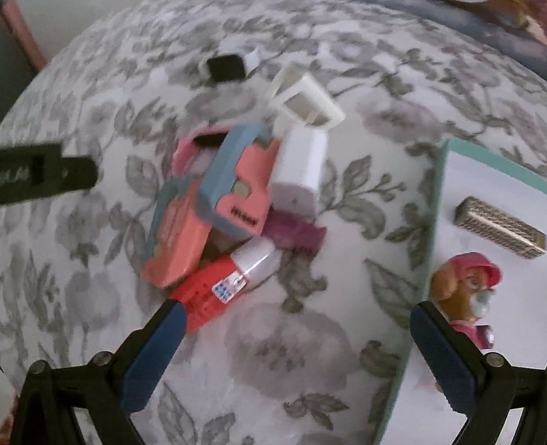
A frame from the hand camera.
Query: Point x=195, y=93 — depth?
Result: ~23 centimeters
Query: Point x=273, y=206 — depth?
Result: ~17 centimeters
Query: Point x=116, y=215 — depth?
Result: ~19 centimeters
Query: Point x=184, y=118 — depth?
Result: ~22 centimeters
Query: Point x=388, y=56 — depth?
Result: ~23 centimeters
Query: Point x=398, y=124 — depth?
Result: ~19 centimeters
